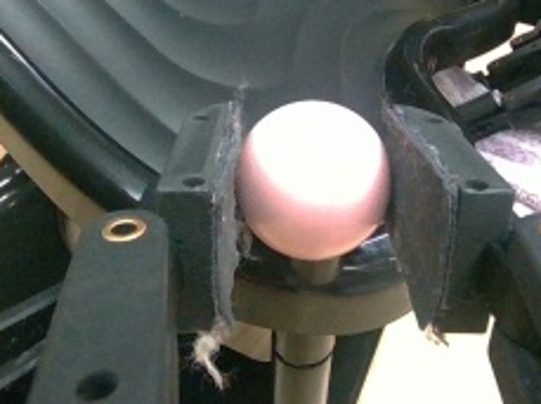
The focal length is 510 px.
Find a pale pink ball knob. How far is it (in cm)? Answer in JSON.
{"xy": [313, 180], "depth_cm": 9.0}
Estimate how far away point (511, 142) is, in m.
0.28
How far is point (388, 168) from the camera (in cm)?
9.8
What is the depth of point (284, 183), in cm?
9.0
